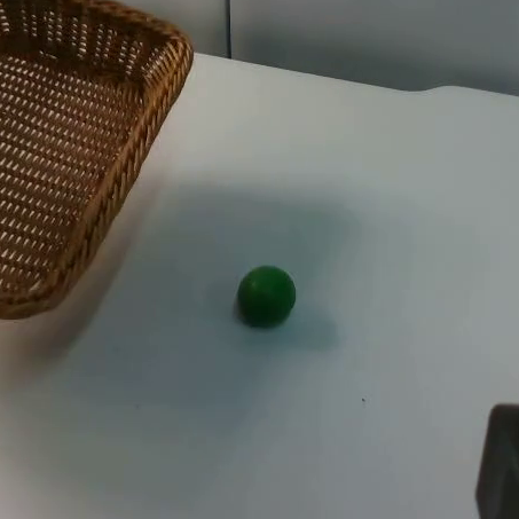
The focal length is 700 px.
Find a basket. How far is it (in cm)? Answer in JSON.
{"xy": [49, 83], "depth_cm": 61.2}
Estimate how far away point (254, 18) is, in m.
0.849
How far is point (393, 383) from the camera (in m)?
0.504
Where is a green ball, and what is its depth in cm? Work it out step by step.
Location: (266, 292)
Endpoints: (266, 266), (266, 327)
Size in the image = 327 - 266 = 61 px
Real size ≈ 4.6 cm
Distance from the camera = focal length · real size / size in the image = 700 · 4.6 / 61 = 52.8 cm
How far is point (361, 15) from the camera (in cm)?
80.5
